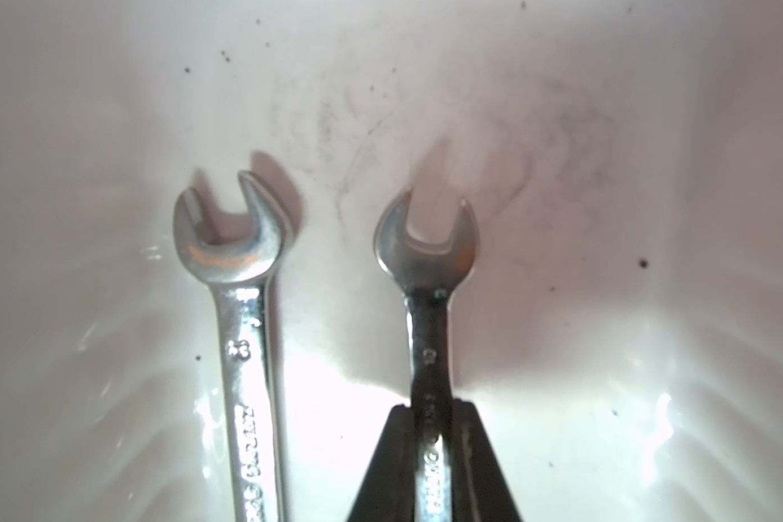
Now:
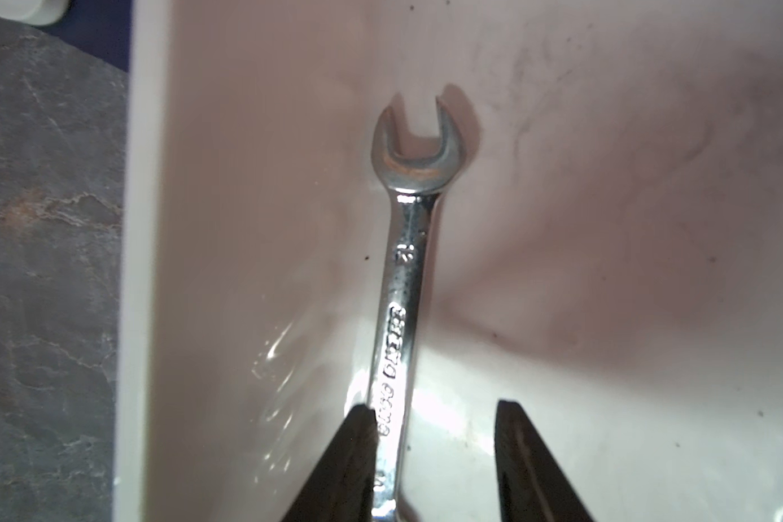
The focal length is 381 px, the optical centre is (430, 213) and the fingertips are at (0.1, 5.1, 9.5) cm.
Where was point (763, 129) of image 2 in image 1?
[579, 157]
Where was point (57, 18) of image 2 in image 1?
out of view
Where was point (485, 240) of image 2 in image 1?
[328, 310]
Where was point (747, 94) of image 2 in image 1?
[558, 124]
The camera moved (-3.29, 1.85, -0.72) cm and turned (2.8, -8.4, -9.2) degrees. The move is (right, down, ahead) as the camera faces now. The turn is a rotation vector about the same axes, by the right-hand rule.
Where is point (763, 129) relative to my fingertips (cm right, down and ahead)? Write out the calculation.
In image 1: (579, 157)
Lens distortion: small
Without the rotation = (579, 157) rotated by (-2.8, 8.4, 9.2) degrees = (653, 203)
Parallax in x = 653 − 763 = -110 px
Pixels from centre = 653 − 430 = 223 px
Depth = (focal length × move right − pixels from centre × move ahead) / parallax = (381 × (-3.29) − 223 × (-0.72)) / (-110) = (-1253.49 − (-160.56)) / (-110) = -1092.93 / (-110) = 9.9 cm
Right of the camera ≈ 8.7 cm
Down from the camera ≈ -2.0 cm
From the fingertips = (right, down, depth) − fingertips = (8.7, -2.0, 9.9) − (0.1, 5.1, 9.5) = (8.6, -7.1, 0.4) cm
Between the fingers? no
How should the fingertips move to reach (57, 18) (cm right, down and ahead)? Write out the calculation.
In image 1: out of view, so can't triangulate
Depth by eye ≈ 11.4 cm
Right of the camera ≈ -11.2 cm
Down from the camera ≈ -5.5 cm
From the fingertips = (right, down, depth) − fingertips = (-11.2, -5.5, 11.4) − (0.1, 5.1, 9.5) = (-11.3, -10.6, 1.9) cm
Between the fingers? no
